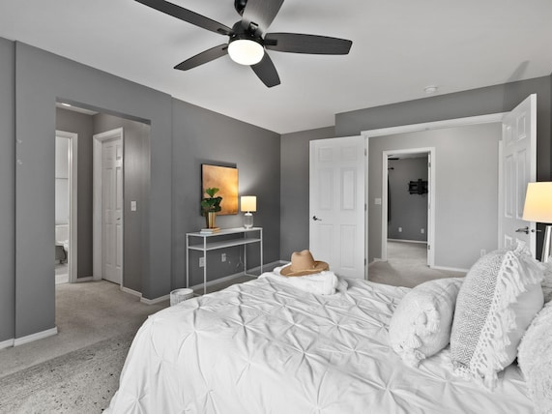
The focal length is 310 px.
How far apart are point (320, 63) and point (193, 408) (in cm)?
283

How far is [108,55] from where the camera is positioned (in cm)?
275

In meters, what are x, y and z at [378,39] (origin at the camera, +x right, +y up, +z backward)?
(0.83, 1.35, -2.47)

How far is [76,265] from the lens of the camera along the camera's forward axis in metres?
4.50

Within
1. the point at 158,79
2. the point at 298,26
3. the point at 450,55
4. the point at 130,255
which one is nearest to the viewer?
the point at 298,26

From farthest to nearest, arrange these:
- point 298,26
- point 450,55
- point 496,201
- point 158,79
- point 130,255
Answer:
point 496,201
point 130,255
point 158,79
point 450,55
point 298,26

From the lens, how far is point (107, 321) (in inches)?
121

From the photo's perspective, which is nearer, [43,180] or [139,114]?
[43,180]

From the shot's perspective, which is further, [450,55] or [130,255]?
[130,255]

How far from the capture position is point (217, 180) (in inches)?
173

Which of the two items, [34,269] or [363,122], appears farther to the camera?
[363,122]

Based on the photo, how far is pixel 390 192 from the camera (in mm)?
8506

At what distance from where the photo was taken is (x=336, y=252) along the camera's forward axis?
14.4 ft

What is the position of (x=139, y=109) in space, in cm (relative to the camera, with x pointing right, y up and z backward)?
(-150, 107, -341)

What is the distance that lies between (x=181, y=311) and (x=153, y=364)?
0.84 ft

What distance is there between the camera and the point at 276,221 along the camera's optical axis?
5.77 metres

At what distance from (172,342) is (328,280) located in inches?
37.8

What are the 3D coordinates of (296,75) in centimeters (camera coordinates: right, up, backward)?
(21, 136, -320)

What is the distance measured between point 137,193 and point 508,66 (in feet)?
14.1

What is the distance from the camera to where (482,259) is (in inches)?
44.4

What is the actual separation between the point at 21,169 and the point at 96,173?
2.16 metres

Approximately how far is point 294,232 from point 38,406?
4325 millimetres

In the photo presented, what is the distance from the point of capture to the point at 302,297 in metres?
1.84
